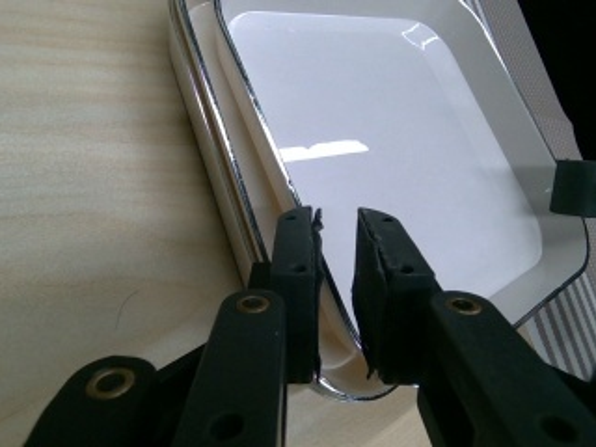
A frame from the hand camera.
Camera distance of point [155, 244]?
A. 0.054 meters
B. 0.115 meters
B.
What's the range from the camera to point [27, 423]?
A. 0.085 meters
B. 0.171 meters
A.
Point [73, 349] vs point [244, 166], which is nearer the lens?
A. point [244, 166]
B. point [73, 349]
B.
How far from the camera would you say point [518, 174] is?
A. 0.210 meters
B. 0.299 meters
A.
